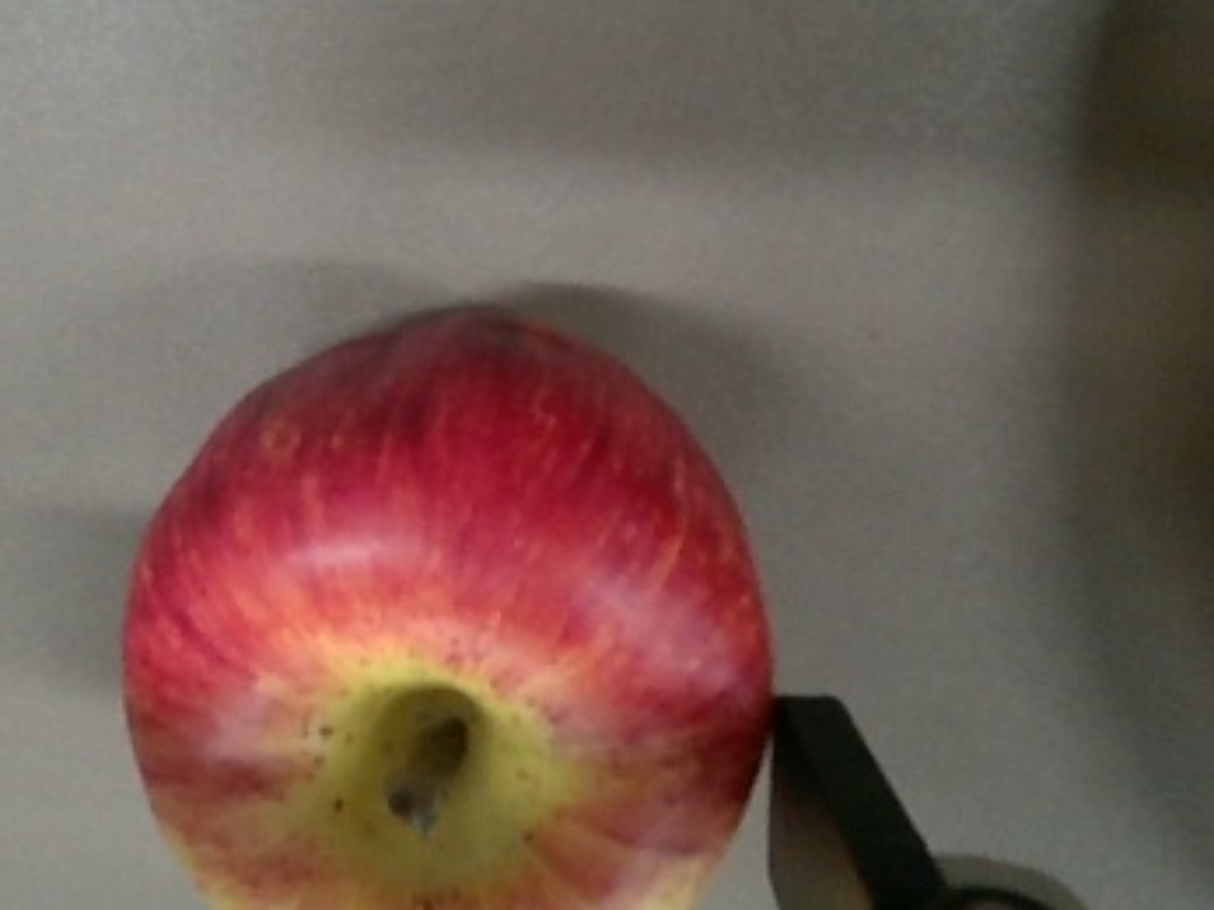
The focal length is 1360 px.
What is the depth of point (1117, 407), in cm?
18.4
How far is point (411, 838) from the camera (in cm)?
14.5
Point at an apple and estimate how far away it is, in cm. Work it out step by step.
Pixel: (449, 635)
Edge pixels: (140, 770), (754, 565)
Span in the image = √((754 − 140)² + (770 − 565)²) = 647 px
True span ≈ 7.0 cm
Distance from the camera = focal length × true span / span in the image = 1360 × 7.0 / 647 = 14.7 cm
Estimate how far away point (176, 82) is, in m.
0.18
